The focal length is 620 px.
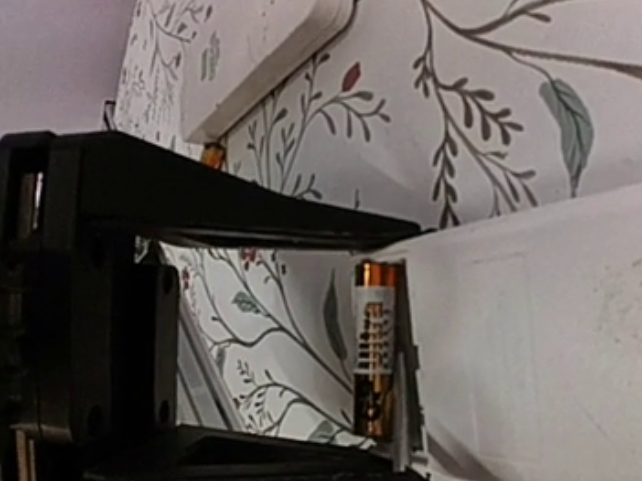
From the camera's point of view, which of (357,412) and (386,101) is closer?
(357,412)

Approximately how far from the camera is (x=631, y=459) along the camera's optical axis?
0.08 m

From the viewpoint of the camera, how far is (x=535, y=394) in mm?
102

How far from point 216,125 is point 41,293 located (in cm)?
16.3

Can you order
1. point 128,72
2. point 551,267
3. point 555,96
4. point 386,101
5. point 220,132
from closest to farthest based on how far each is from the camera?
1. point 551,267
2. point 555,96
3. point 386,101
4. point 220,132
5. point 128,72

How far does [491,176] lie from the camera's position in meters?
0.14

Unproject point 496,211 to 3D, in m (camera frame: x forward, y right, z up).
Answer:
(0.138, 0.040, 0.007)

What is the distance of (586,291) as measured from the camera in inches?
3.65

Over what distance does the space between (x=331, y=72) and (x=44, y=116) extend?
0.51 m

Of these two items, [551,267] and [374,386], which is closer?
[551,267]

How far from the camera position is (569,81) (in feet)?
0.40

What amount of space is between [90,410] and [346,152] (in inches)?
4.32

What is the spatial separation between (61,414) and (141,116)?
379 millimetres

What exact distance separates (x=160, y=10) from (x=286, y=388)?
0.34 metres

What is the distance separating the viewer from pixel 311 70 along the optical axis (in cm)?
22.3

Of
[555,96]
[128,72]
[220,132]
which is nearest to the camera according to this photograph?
[555,96]

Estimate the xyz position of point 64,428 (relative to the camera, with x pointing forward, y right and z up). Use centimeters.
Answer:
(12.6, -5.8, -4.0)

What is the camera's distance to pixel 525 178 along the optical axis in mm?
131

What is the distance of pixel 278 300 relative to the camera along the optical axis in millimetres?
236

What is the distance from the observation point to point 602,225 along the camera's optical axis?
9.0 centimetres

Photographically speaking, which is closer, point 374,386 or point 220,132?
point 374,386

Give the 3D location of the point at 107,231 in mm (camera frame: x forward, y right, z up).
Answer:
(144, -51, 3)
